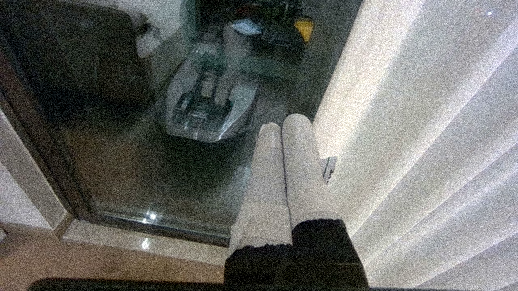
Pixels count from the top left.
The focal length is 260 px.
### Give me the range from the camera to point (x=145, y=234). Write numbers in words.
one hundred ten centimetres

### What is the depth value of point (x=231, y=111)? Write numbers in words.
sixty-seven centimetres

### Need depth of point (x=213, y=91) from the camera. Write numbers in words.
sixty-three centimetres

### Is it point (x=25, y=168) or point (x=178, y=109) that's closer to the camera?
point (x=178, y=109)

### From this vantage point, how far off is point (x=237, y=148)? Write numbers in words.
seventy-five centimetres

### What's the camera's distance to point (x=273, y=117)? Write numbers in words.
sixty-six centimetres

